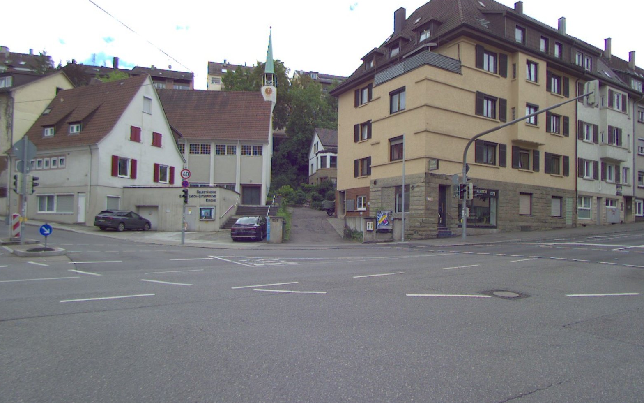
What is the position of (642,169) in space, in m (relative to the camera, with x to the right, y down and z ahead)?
(30.79, -2.90, 39.63)

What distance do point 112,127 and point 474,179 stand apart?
91.2ft

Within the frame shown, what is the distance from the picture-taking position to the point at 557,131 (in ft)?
105

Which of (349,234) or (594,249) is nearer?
(594,249)

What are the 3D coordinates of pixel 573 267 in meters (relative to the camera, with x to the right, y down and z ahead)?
(6.44, 1.62, 10.51)

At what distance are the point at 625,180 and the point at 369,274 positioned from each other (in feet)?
127

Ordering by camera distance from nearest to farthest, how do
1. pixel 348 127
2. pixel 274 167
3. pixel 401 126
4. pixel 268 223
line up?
pixel 268 223
pixel 401 126
pixel 348 127
pixel 274 167

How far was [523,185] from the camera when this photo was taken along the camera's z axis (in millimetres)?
29330

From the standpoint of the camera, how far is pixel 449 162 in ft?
83.6

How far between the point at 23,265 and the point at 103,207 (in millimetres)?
19332

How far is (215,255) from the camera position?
14.0m

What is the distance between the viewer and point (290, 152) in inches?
2611

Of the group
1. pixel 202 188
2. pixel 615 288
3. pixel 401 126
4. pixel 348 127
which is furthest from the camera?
pixel 348 127

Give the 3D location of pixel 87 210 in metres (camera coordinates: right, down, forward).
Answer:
(-18.13, 0.67, 30.85)

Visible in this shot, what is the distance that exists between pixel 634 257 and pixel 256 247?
14.0m

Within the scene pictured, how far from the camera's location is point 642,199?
130ft

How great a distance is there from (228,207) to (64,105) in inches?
728

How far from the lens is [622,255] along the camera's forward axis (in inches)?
504

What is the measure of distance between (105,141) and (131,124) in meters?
2.96

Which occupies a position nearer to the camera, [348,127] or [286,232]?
[286,232]

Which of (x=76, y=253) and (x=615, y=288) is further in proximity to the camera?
(x=76, y=253)

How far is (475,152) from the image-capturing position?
26.8 meters

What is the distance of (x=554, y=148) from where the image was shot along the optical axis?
1247 inches
